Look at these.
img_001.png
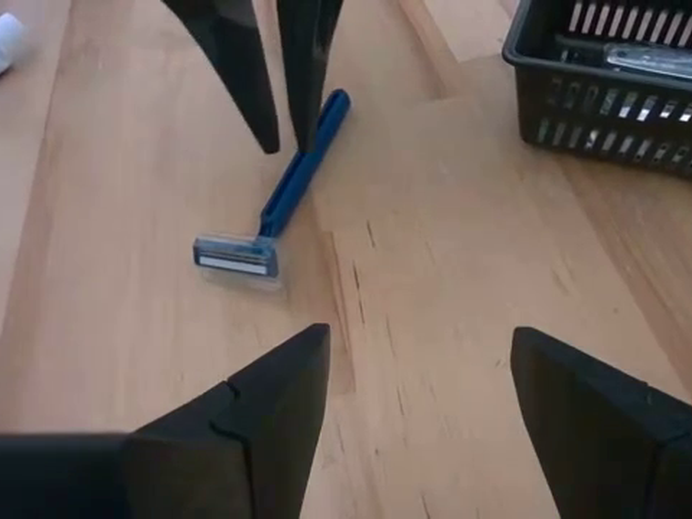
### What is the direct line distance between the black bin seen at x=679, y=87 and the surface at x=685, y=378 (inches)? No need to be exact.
Roughly 4 inches

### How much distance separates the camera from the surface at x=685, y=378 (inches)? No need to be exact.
Roughly 6 inches

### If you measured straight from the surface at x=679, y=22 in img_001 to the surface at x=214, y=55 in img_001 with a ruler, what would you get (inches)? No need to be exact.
Roughly 9 inches

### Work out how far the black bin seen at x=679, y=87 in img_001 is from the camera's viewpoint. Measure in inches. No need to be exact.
Roughly 6 inches

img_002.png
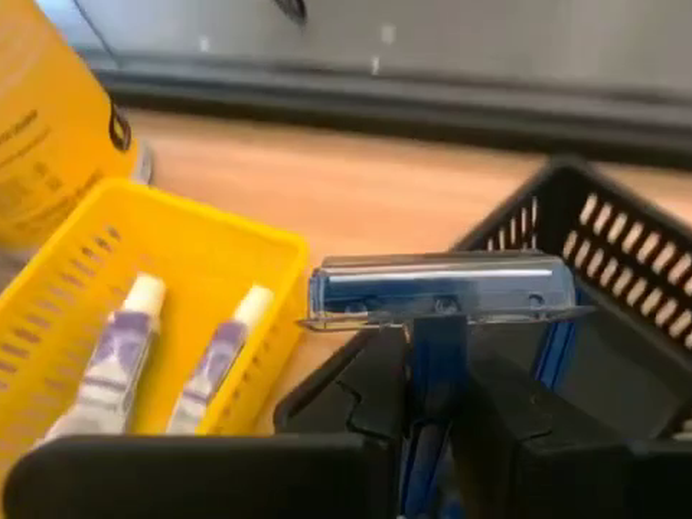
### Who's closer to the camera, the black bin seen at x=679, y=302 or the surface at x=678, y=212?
The black bin seen at x=679, y=302

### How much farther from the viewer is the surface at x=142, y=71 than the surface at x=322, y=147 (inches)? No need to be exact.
Roughly 2 inches

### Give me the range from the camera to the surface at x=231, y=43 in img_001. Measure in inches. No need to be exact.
Roughly 7 inches

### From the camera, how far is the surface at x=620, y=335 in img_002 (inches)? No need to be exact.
Roughly 8 inches

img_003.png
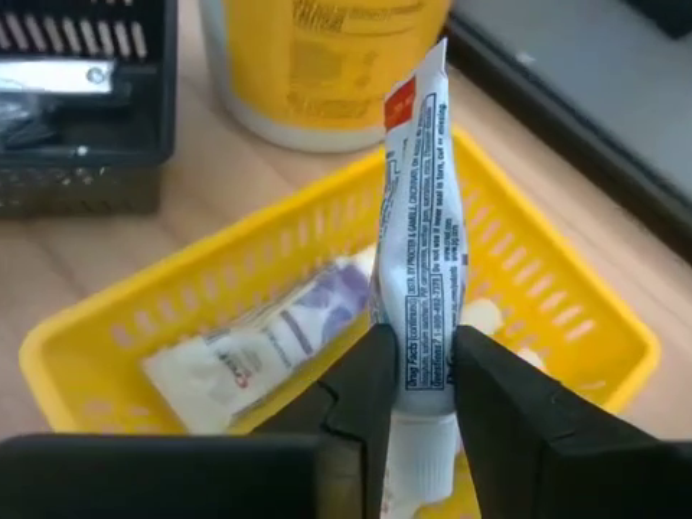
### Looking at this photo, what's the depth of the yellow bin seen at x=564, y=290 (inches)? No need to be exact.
Roughly 6 inches

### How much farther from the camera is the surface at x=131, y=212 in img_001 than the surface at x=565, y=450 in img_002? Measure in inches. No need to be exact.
7 inches

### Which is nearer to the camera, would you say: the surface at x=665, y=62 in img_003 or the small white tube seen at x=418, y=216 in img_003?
The small white tube seen at x=418, y=216 in img_003

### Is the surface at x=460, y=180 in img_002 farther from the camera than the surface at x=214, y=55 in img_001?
Yes

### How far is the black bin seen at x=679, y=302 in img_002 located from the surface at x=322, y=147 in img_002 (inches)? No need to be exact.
Roughly 8 inches

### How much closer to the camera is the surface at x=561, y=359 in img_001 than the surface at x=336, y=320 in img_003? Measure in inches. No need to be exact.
3 inches

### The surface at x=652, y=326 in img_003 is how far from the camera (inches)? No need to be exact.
Roughly 8 inches

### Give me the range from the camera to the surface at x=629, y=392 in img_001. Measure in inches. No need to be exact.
Roughly 3 inches

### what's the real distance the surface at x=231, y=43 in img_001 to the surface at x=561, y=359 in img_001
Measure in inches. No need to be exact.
Roughly 6 inches

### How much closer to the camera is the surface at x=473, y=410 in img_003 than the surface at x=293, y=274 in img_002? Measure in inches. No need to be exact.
4 inches

